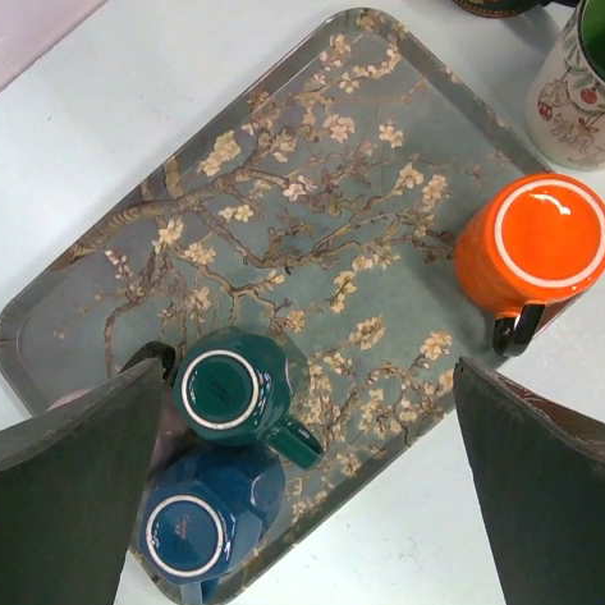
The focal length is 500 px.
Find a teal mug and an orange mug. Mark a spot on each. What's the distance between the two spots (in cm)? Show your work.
Teal mug: at (239, 380), depth ≈ 29.6 cm
Orange mug: at (535, 248), depth ≈ 31.6 cm
Gap across the image ≈ 20.1 cm
Depth gap = 31.6 - 29.6 = 2.0 cm
Total distance = √(gap across the image² + depth gap²) = √(20.1² + 2.0²) = 20.2 cm
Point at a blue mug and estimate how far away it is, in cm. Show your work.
Pixel: (214, 504)
Edges: (165, 473), (252, 549)
Span in pixels = √((252 - 165)² + (549 - 473)²) = 116 px
Actual span ≈ 7.2 cm
Distance from the camera = focal length · actual span / span in pixels = 500 · 7.2 / 116 = 31.0 cm
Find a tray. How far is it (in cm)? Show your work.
Pixel: (305, 218)
Edges: (171, 158), (419, 435)
Span in pixels = √((419 - 171)² + (435 - 158)²) = 372 px
Actual span ≈ 30.7 cm
Distance from the camera = focal length · actual span / span in pixels = 500 · 30.7 / 372 = 41.3 cm
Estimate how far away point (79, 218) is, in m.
0.45
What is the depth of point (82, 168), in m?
0.45
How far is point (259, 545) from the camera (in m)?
0.40
